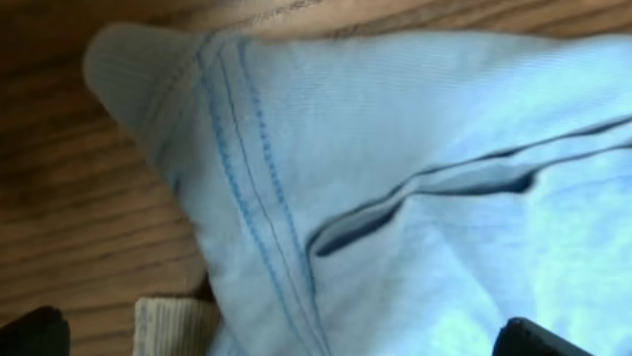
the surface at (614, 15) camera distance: 0.137 m
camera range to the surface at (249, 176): 0.121 m
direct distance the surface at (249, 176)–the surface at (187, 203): 0.018 m
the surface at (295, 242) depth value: 0.131 m
